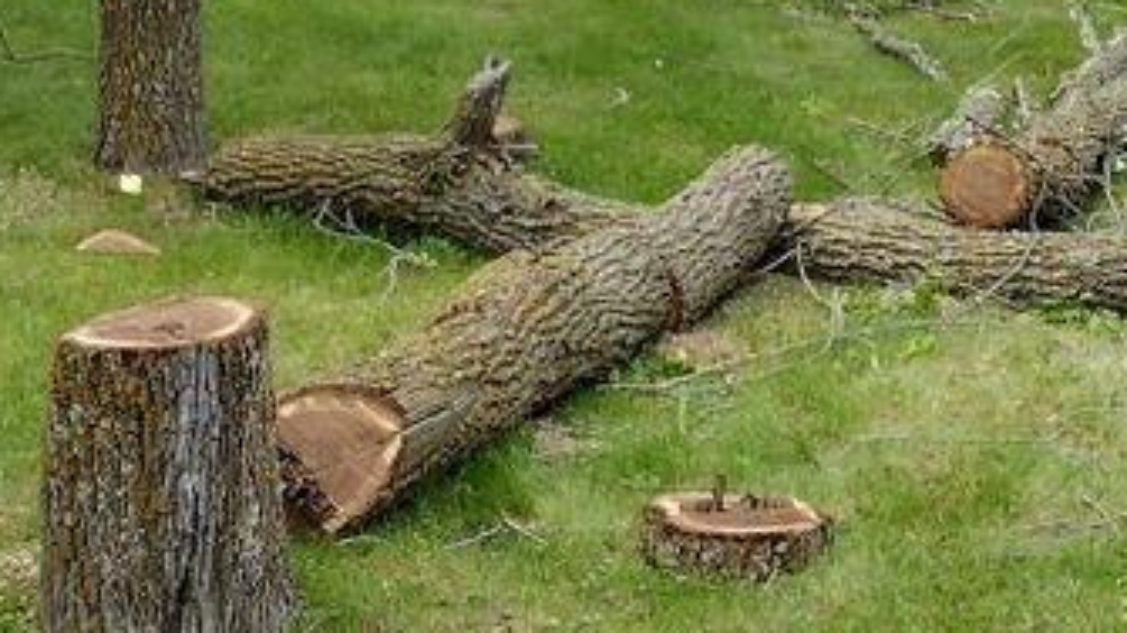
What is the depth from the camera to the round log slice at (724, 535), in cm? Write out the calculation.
Edges: (641, 527), (831, 543)
Physical size across the view ~ 38.9 cm
Size in pixels = sqrt((831 - 641)**2 + (543 - 527)**2) = 191 px
Focal length ~ 2170 px
Depth = focal length * physical size / size in pixels = 2170 * 38.9 / 191 = 442.0 cm
